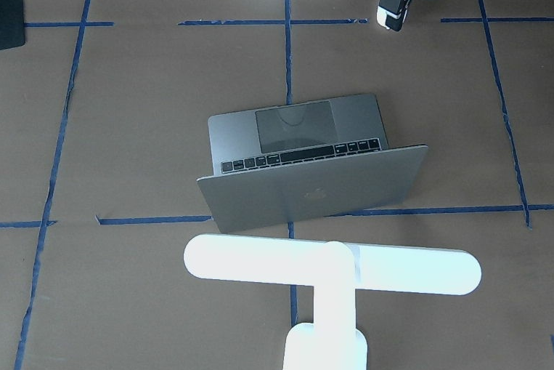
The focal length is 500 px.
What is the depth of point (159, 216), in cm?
82.1
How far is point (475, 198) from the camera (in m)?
0.86
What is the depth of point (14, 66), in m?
0.93
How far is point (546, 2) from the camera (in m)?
1.05
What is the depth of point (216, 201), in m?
0.69
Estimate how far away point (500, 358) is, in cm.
75.7
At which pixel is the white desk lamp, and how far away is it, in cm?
(324, 359), 42.3 cm
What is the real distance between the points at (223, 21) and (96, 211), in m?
0.43
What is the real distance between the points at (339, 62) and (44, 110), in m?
0.54
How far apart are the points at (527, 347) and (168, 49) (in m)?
0.81
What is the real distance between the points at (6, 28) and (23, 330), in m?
0.57
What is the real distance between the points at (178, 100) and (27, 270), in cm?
36.7
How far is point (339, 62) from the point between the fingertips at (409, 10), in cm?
30.3
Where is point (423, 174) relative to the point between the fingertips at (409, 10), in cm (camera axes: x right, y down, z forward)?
5.9, 22.9, 20.3
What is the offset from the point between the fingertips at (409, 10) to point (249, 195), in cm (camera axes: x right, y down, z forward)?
-21.7, 25.0, 1.3
